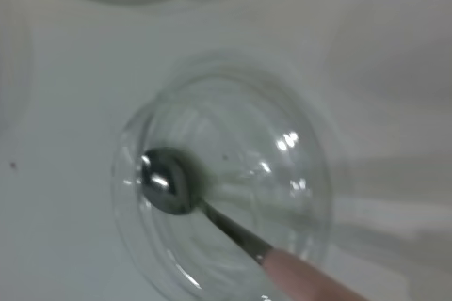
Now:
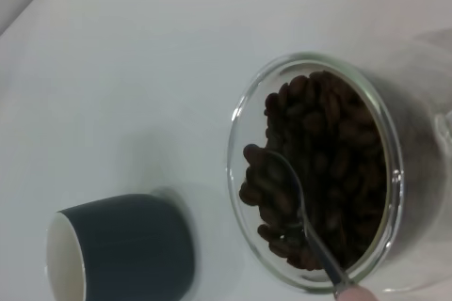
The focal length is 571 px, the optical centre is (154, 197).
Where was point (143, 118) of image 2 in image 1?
out of view
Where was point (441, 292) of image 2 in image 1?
[235, 37]
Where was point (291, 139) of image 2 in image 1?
out of view
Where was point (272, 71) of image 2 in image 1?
out of view
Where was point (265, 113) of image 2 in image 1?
out of view
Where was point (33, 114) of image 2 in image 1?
out of view
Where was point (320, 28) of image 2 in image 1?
out of view
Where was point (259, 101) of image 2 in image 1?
out of view
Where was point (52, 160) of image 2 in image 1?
out of view
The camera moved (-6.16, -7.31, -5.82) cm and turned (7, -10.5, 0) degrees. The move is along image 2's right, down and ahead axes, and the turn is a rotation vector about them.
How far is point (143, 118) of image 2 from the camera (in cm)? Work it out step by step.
In image 1: out of view, so can't triangulate
Depth by eye ≈ 45.8 cm
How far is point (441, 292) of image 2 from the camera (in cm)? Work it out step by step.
In image 1: (235, 37)
Lens distortion: small
Corrected for the turn = (235, 37) rotated by (-7, 10.5, 0) degrees = (342, 105)
Shift in y = 105 − 292 = -187 px
Pixels from centre = 105 − 197 = -92 px
Depth = (focal length × move down − pixels from centre × move ahead) ÷ shift = (571 × (-7.31) − (-92) × (-5.82)) ÷ (-187) = (-4174.01 − 535.44) ÷ (-187) = -4709.45 ÷ (-187) = 25.2 cm
